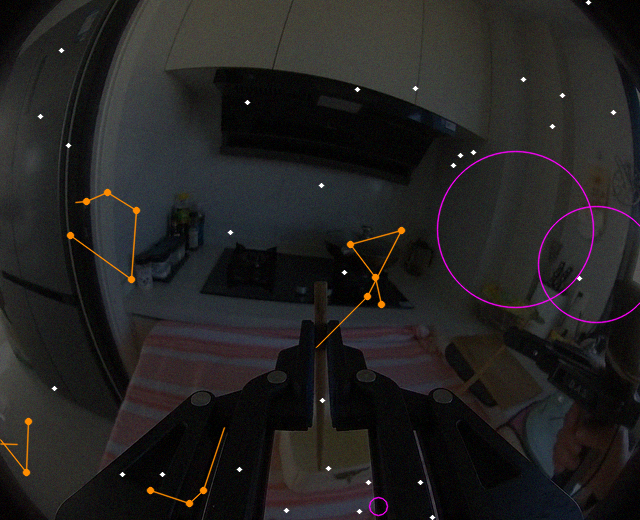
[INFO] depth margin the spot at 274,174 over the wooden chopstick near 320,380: 97.2 cm
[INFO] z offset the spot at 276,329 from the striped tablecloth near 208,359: 13.3 cm
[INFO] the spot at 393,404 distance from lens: 6.2 cm
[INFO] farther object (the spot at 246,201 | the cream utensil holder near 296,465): The spot at 246,201
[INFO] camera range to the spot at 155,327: 58.8 cm
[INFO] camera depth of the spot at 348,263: 92.2 cm
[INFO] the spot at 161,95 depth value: 56.8 cm
